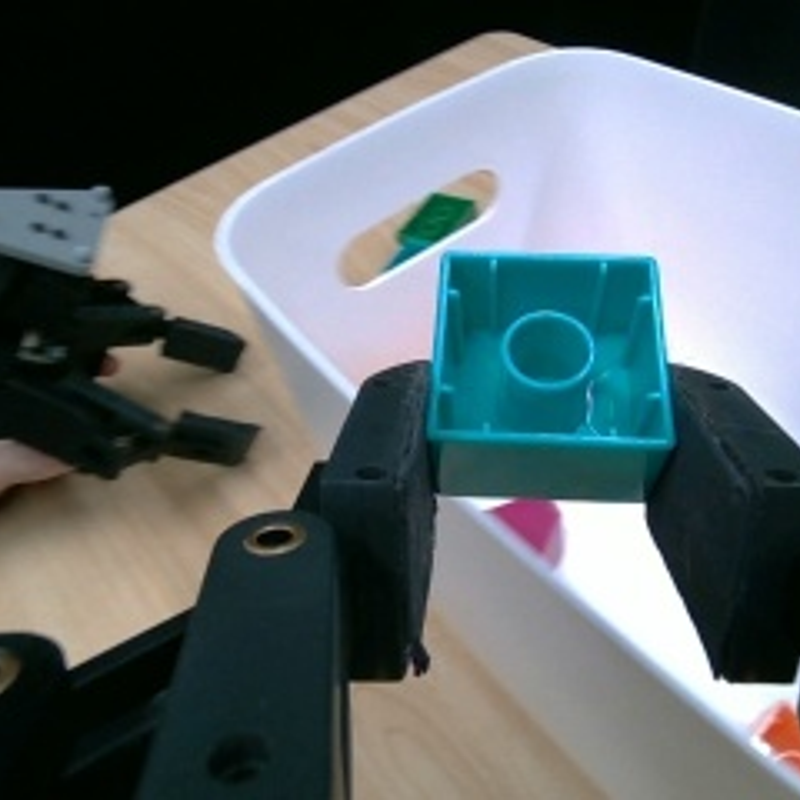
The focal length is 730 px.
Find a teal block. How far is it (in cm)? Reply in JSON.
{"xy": [548, 391], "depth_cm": 9.7}
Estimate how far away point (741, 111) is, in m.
0.260
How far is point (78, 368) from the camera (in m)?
0.335
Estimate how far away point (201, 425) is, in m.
0.326
